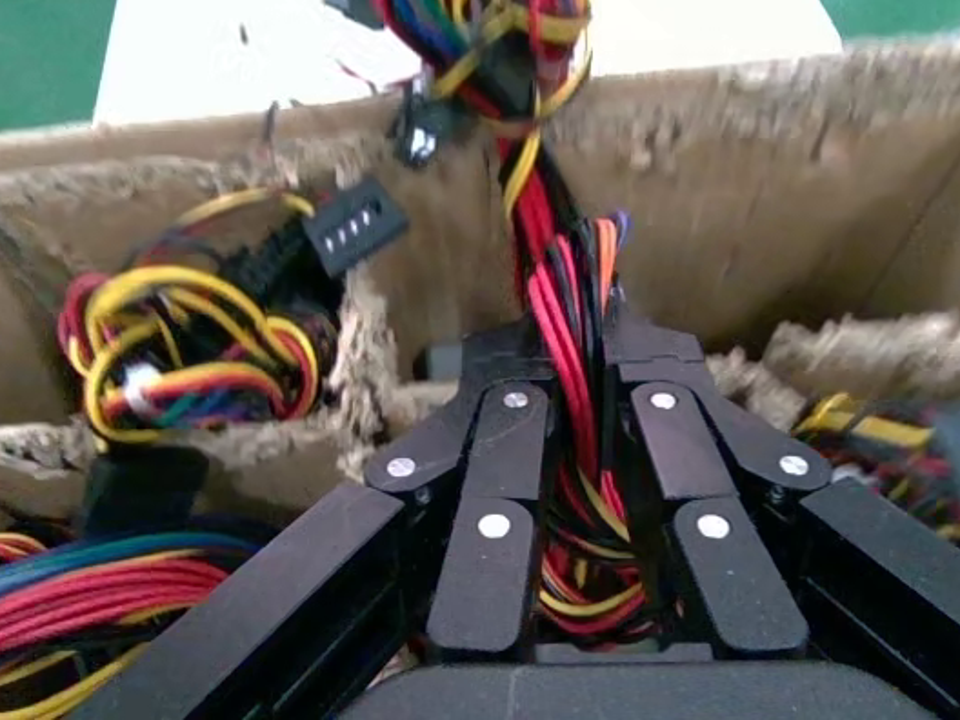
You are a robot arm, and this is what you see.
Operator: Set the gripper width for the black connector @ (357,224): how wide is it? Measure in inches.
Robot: approximately 0.9 in
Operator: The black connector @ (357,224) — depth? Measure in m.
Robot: approximately 0.194 m
